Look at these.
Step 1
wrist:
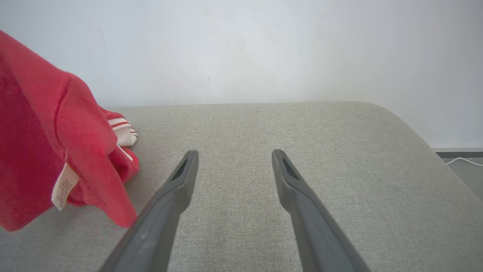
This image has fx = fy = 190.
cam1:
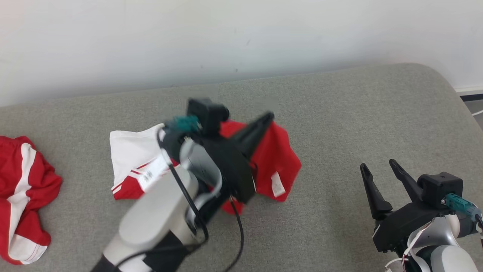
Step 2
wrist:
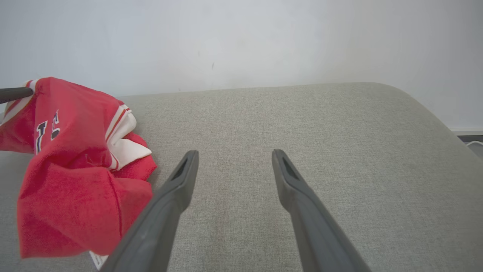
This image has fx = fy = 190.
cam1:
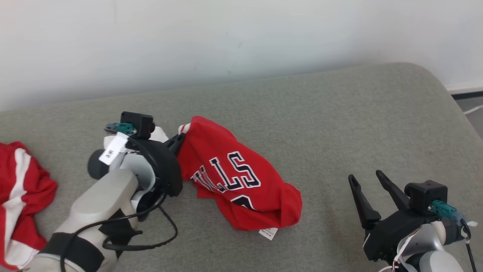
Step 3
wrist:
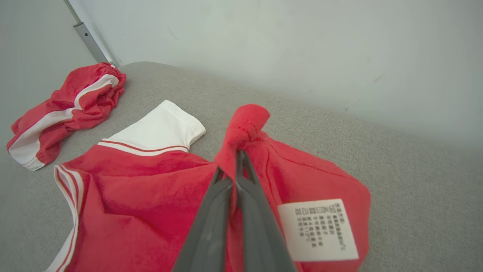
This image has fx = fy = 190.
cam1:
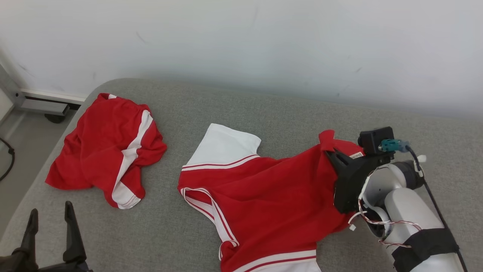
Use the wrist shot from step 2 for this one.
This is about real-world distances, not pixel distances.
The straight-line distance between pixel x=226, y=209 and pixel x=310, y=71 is 0.453 m.
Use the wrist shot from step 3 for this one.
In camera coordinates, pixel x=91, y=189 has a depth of 0.205 m.
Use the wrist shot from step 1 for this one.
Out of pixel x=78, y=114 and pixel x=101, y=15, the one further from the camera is pixel x=101, y=15.
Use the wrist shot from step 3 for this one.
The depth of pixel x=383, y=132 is 0.264 m.
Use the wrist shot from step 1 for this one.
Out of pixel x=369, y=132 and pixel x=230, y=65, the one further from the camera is pixel x=230, y=65.
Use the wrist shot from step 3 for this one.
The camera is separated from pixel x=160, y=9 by 0.506 m.
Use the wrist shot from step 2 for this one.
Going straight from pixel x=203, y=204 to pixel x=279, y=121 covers 0.167 m.
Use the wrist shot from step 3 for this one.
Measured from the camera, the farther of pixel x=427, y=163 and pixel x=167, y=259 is pixel x=427, y=163.
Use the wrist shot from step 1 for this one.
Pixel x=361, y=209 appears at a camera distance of 0.213 m.
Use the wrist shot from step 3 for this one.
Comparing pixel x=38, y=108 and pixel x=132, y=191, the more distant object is pixel x=38, y=108.
